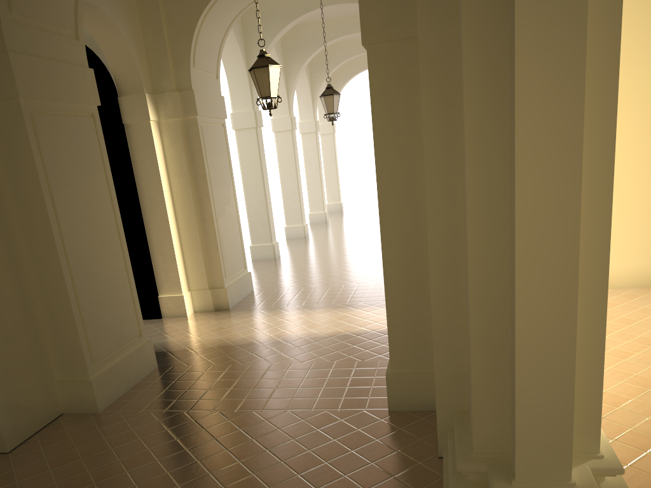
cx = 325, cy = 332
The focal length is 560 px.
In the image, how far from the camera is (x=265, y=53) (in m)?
7.85

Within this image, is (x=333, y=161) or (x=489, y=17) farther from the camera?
(x=333, y=161)

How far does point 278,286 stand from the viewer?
40.7 ft

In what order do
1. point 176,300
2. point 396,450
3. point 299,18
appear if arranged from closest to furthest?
point 396,450 < point 176,300 < point 299,18

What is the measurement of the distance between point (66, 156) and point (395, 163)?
3857 millimetres

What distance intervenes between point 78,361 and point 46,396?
0.54 meters

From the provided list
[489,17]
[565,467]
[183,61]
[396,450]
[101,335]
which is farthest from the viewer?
[183,61]

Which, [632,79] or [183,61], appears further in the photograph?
[183,61]

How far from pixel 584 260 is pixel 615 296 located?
636 cm

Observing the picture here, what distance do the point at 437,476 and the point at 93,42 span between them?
378 inches

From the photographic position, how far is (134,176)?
10037 mm

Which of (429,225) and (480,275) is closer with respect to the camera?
(480,275)

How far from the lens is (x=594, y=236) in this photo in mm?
3454

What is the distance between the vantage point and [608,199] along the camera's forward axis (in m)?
3.37

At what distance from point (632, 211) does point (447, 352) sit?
20.6ft

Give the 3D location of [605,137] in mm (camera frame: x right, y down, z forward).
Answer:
(1645, -1147, 3270)

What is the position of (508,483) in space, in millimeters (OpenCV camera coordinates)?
(1217, 1007, 3708)

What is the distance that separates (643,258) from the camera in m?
9.24

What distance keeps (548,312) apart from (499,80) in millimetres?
1400

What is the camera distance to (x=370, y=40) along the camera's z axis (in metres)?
4.90

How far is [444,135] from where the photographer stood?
4.14 m

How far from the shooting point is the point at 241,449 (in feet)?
18.1

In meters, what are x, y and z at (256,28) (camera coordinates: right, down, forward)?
(-1.75, -7.72, 14.10)
